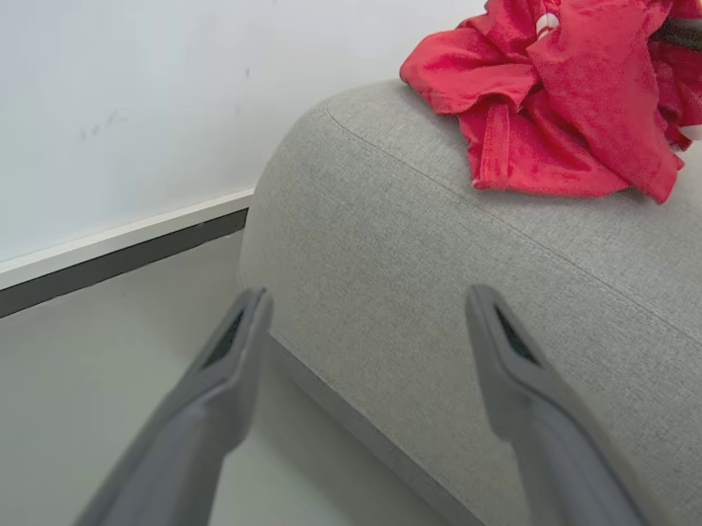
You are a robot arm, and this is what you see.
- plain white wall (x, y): column 22, row 34
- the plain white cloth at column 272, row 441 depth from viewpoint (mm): Not in frame.
